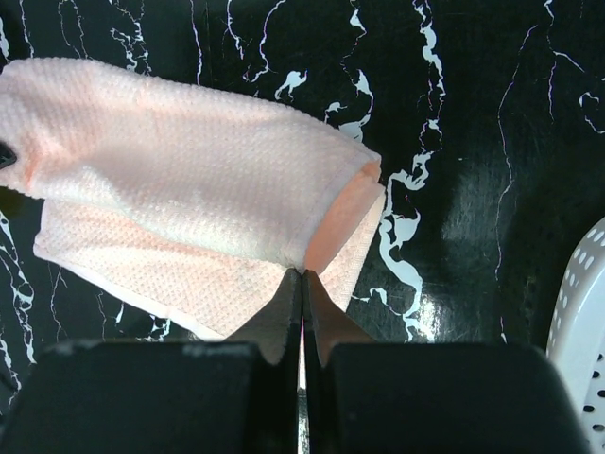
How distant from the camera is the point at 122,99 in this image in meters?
0.21

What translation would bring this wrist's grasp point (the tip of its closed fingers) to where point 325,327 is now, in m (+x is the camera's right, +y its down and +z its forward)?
(0.006, 0.003, -0.062)

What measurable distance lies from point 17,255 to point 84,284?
2.90 inches

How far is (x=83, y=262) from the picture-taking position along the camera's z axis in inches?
10.47

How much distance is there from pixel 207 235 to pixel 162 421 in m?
0.15

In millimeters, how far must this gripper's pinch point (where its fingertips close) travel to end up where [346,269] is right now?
74

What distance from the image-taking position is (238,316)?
256mm

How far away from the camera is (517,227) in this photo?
0.655ft

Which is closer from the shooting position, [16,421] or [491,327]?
[16,421]

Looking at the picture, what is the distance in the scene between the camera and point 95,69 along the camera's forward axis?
0.21 meters

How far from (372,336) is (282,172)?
0.12m

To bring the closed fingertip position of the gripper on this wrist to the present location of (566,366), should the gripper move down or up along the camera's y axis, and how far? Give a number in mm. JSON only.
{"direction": "down", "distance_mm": 27}

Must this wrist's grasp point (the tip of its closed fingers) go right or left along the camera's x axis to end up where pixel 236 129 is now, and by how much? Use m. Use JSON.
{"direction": "left", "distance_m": 0.036}

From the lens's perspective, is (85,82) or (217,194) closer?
(217,194)

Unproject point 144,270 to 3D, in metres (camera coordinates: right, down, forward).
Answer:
(-0.115, 0.028, 0.262)

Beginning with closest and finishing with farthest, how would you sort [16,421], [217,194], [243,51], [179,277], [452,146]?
[16,421] < [217,194] < [452,146] < [243,51] < [179,277]

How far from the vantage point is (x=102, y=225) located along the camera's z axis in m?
0.26

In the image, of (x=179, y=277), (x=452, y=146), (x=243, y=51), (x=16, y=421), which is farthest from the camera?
(x=179, y=277)

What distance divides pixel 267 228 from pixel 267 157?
0.04m

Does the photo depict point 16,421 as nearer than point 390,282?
Yes

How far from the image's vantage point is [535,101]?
186mm

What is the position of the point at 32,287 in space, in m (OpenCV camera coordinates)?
(-0.239, 0.049, 0.319)

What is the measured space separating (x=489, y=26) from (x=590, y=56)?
4.9cm

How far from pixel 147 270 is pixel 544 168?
25.4cm

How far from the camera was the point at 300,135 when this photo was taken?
0.610 feet

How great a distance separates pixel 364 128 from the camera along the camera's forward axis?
0.698 ft

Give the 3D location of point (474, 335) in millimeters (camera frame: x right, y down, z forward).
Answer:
(99, 62, 218)
